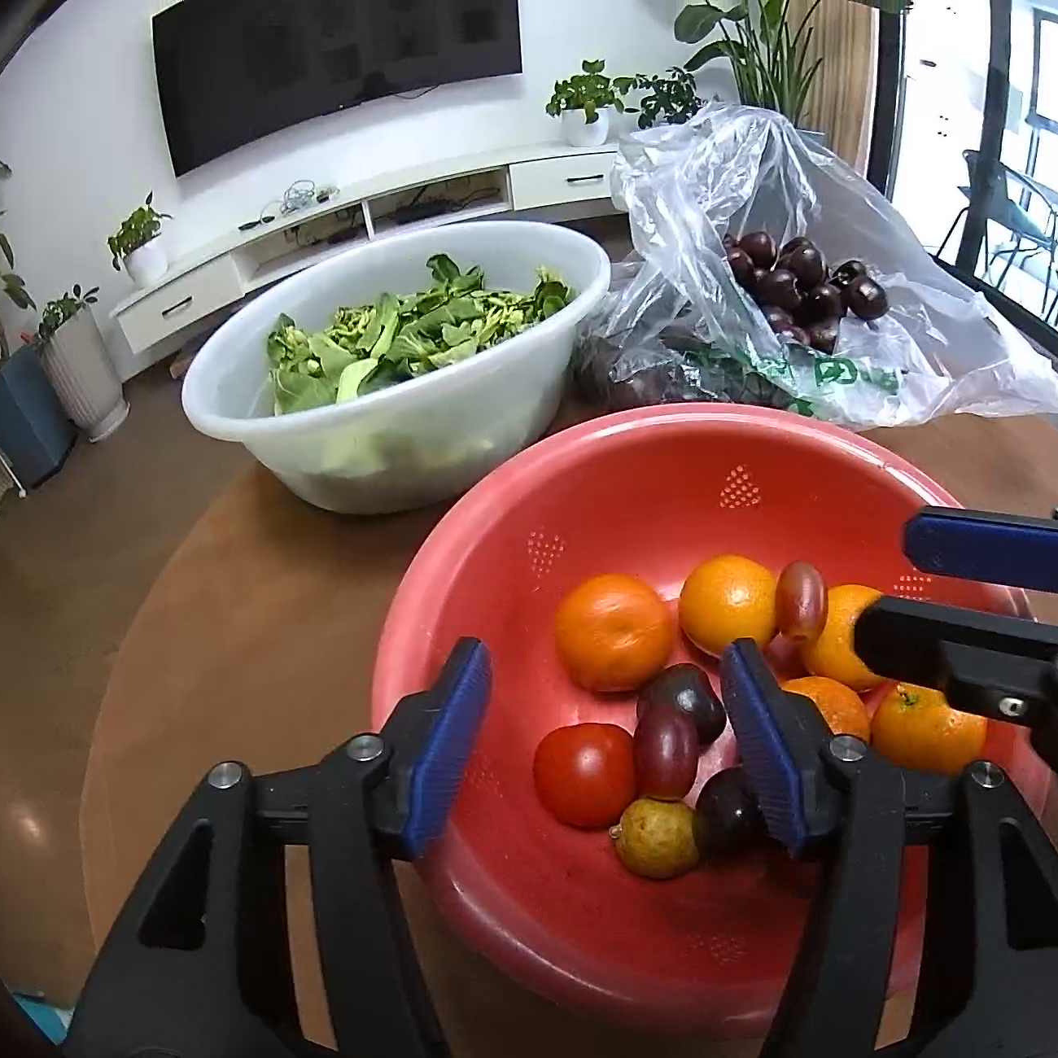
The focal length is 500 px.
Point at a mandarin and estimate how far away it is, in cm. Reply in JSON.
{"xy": [612, 631], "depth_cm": 15.4}
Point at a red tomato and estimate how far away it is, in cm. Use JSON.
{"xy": [586, 776], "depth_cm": 12.5}
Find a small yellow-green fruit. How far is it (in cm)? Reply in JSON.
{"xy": [657, 840], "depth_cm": 11.4}
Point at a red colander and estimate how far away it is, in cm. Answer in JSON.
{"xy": [489, 571], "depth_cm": 15.2}
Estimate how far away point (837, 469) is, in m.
0.17
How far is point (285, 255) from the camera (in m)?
1.45
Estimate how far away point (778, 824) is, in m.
0.07
